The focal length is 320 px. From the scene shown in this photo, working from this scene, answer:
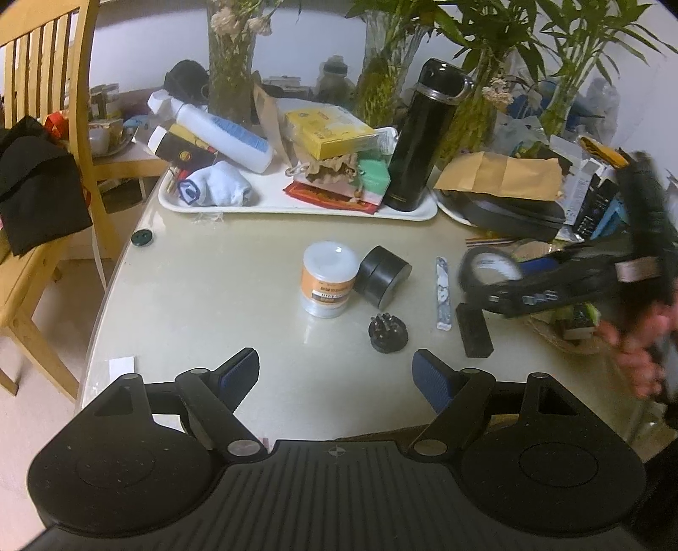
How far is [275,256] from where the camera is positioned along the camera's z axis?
36.6 cm

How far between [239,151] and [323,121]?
0.433 feet

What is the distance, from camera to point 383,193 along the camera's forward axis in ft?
1.435

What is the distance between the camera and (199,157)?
1.350 feet

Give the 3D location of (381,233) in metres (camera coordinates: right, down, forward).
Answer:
(0.062, -0.068, 0.432)

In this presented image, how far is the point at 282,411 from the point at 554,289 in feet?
0.745

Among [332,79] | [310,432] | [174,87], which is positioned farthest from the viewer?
[332,79]

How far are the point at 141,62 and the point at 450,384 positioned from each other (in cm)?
116.1

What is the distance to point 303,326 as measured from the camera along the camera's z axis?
0.312 m

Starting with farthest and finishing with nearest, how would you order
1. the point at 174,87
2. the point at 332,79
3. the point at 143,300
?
the point at 332,79 > the point at 174,87 > the point at 143,300

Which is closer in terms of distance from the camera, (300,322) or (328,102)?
(300,322)

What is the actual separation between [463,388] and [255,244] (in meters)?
0.327

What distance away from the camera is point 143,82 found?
72.9cm

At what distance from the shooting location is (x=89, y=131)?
543 millimetres

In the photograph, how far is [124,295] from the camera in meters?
0.289

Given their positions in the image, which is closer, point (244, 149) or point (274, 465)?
point (274, 465)

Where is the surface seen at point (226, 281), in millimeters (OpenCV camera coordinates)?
(-120, -2, 330)

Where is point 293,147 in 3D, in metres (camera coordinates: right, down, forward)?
(-0.062, -0.194, 0.421)

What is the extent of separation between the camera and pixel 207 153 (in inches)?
16.21

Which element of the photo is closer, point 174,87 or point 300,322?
point 300,322

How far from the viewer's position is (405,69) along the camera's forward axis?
414 millimetres

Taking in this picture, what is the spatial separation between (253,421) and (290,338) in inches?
3.60

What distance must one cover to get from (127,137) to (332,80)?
0.584 metres
